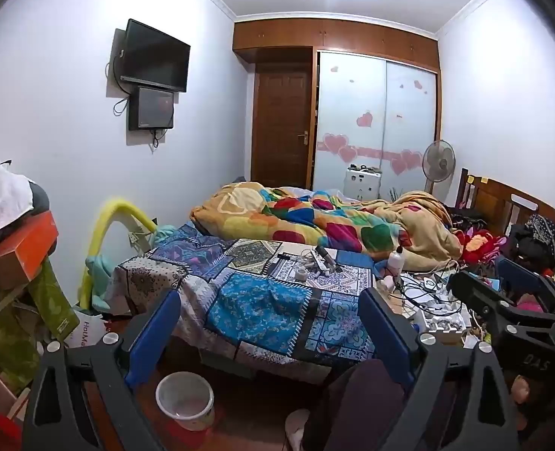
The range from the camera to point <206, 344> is 0.60 meters.
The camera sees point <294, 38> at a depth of 2.07 meters.
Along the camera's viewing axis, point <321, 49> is 2.07 meters out.
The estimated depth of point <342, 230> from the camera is 0.99 meters.
